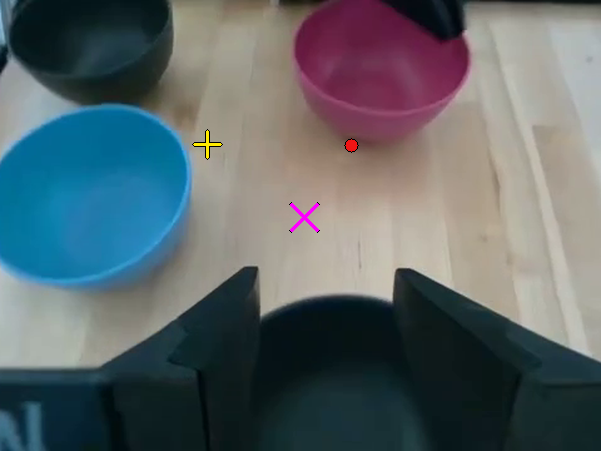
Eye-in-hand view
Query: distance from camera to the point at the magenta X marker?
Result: 13.9 in
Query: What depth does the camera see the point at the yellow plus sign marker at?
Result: 15.3 in
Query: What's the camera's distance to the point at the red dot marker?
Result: 15.5 in
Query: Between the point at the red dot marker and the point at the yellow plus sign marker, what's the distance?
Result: 5.4 in
